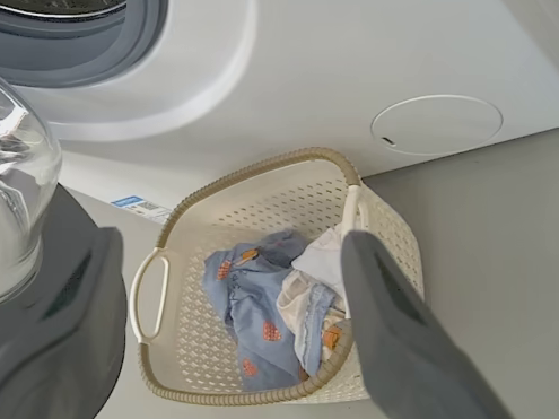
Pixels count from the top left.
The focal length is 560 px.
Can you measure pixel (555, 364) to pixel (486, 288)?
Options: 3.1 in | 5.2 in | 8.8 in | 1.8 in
3.1 in
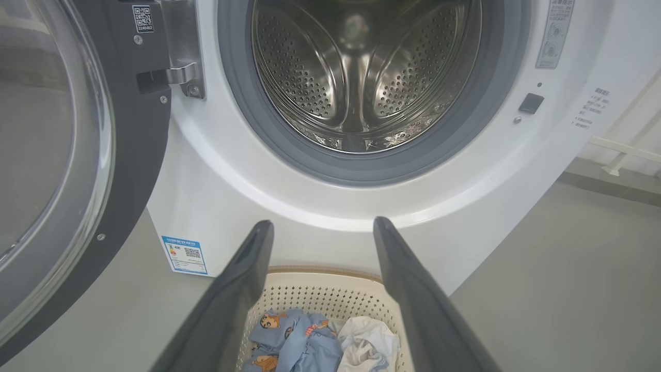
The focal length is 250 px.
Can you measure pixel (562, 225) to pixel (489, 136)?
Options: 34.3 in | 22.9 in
34.3 in
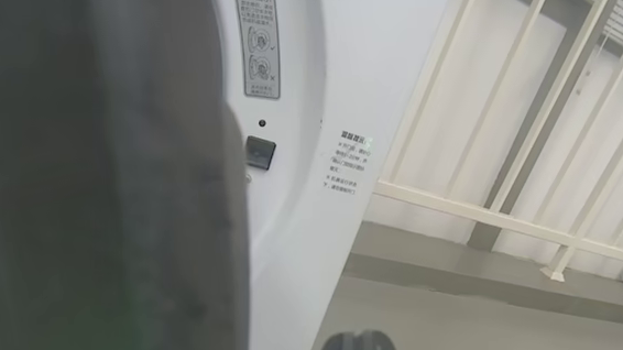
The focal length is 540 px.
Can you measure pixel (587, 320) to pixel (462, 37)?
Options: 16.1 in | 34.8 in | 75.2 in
34.8 in
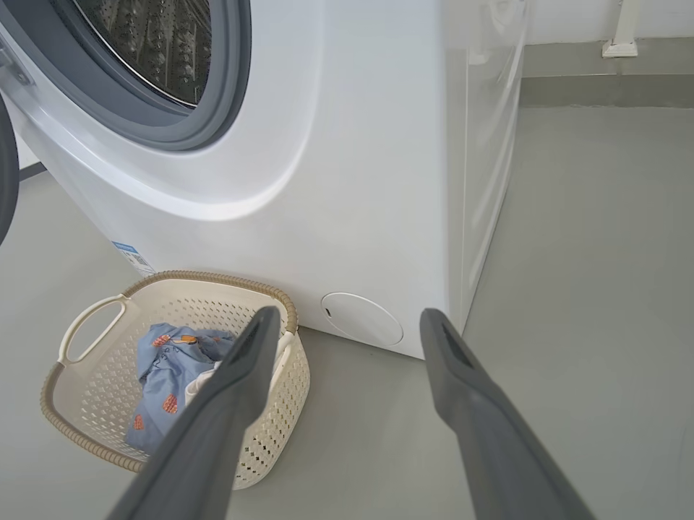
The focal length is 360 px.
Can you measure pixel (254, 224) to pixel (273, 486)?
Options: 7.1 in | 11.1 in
11.1 in
